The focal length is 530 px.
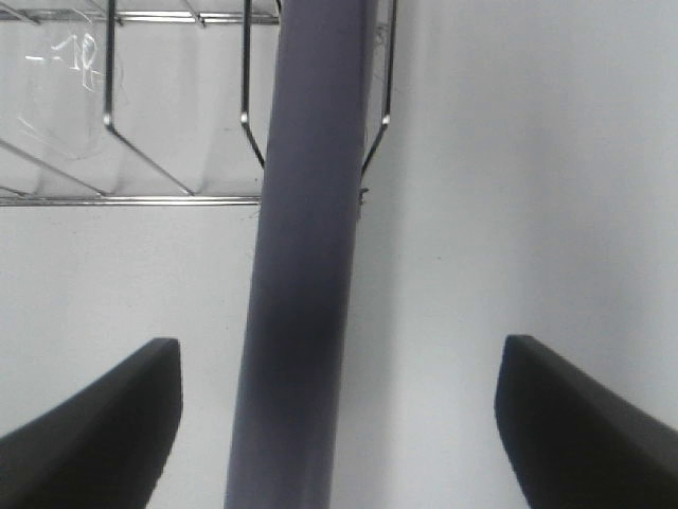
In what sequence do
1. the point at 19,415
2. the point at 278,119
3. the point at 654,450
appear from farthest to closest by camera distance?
the point at 19,415 → the point at 278,119 → the point at 654,450

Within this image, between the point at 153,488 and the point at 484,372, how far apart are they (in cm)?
6.0

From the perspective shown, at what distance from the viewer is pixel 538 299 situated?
0.264 meters

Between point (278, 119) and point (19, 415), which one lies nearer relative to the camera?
point (278, 119)

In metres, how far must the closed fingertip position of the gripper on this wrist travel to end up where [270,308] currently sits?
0.043

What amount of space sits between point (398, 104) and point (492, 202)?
67 mm

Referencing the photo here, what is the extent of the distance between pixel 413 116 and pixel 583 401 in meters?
0.197

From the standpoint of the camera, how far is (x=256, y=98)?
0.868 ft

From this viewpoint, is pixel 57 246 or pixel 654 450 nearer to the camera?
pixel 654 450

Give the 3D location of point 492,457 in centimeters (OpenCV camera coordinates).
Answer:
(2.8, 4.1, 9.9)

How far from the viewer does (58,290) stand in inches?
10.11

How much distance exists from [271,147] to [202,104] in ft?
0.367

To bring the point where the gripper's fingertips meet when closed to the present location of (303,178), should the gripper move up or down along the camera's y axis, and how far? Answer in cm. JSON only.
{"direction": "up", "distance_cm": 4.9}

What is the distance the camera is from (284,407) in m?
0.150

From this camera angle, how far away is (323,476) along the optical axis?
15.2 centimetres

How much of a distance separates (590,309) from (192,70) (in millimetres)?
230

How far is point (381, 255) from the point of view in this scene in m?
0.262

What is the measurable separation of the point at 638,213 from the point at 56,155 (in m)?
0.288

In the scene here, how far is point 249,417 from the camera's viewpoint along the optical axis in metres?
0.153

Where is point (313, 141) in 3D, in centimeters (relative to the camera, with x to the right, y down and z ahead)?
(-0.8, -2.9, 16.3)

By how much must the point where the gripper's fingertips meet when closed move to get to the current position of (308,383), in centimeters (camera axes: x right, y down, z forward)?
(-0.9, 1.1, 3.1)

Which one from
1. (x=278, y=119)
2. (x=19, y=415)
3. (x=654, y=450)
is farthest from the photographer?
(x=19, y=415)

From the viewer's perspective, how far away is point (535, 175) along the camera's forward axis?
267 millimetres

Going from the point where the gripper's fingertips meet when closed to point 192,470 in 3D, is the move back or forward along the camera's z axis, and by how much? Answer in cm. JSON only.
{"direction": "back", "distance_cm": 2.4}

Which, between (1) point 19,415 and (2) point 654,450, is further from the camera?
(1) point 19,415

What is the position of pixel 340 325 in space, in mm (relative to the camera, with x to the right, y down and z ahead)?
(0, 27, 162)

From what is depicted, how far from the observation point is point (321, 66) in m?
0.166
